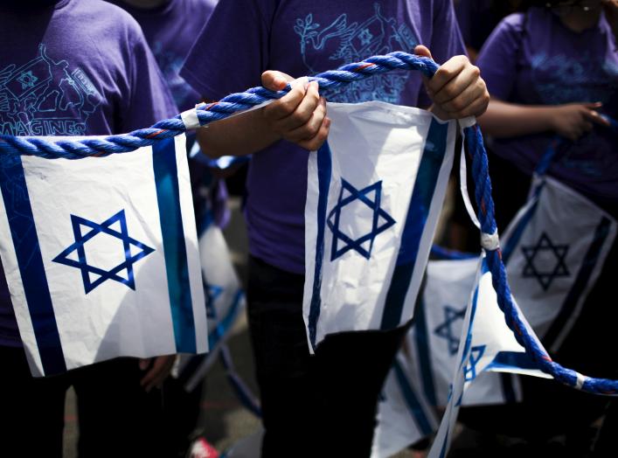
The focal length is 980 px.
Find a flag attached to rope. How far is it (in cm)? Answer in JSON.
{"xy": [371, 215], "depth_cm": 114.4}
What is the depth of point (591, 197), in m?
1.474
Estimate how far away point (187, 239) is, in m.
1.094
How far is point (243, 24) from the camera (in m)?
1.117
